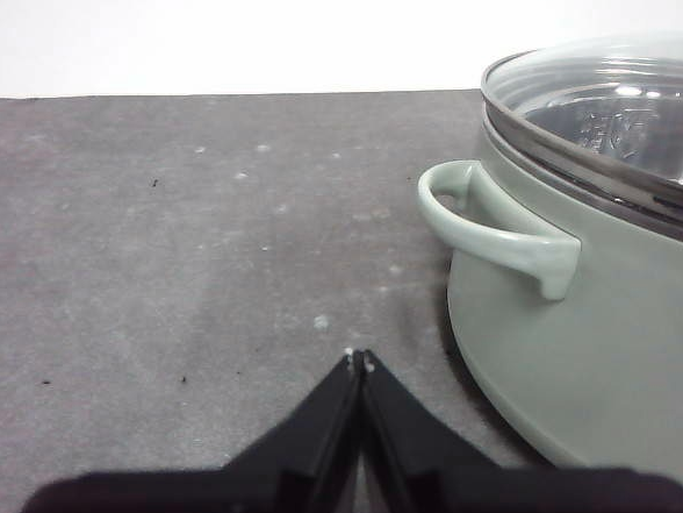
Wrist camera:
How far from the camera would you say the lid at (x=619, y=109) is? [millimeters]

309 millimetres or so.

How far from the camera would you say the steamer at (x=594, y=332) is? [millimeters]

177 millimetres or so.

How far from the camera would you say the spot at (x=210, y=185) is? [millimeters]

489 millimetres or so.

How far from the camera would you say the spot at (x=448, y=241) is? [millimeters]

187 millimetres or so.

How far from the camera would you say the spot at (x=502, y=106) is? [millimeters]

205 millimetres or so.

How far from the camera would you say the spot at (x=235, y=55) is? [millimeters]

700 millimetres or so.

